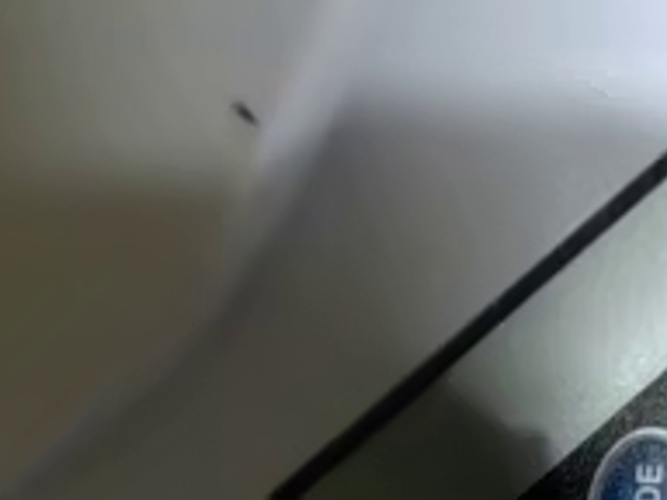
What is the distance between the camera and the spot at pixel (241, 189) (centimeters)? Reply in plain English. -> Along the camera's viewing axis, the spot at pixel (241, 189) is 9.2 centimeters out.
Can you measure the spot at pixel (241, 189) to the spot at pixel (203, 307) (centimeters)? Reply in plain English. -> distance from the spot at pixel (241, 189) to the spot at pixel (203, 307) is roughly 1.5 centimeters
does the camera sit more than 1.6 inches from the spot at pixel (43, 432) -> yes
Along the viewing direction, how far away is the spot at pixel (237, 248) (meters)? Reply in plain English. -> From the viewpoint of this photo, the spot at pixel (237, 248) is 0.094 meters away.
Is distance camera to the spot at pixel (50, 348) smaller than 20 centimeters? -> yes
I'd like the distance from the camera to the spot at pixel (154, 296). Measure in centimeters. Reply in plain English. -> The spot at pixel (154, 296) is at a depth of 9.3 centimeters.
